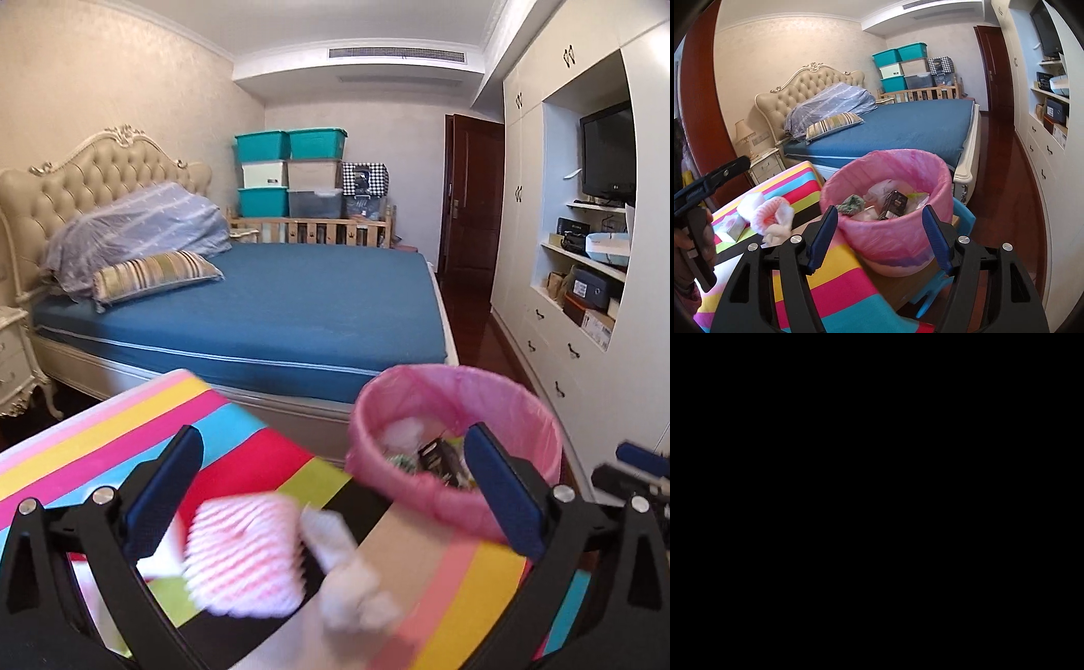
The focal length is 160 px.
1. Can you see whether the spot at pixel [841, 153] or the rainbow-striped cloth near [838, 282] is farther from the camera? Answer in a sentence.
Out of the spot at pixel [841, 153] and the rainbow-striped cloth near [838, 282], the one further from the camera is the spot at pixel [841, 153].
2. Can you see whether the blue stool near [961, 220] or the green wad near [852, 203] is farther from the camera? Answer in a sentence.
Out of the blue stool near [961, 220] and the green wad near [852, 203], the one further from the camera is the blue stool.
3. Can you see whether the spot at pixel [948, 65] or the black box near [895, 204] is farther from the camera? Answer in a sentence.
Out of the spot at pixel [948, 65] and the black box near [895, 204], the one further from the camera is the spot at pixel [948, 65].
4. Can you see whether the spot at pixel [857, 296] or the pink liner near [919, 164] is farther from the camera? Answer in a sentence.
Out of the spot at pixel [857, 296] and the pink liner near [919, 164], the one further from the camera is the pink liner near [919, 164].
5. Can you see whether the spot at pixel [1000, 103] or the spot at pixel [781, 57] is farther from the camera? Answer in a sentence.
Out of the spot at pixel [1000, 103] and the spot at pixel [781, 57], the one further from the camera is the spot at pixel [1000, 103].
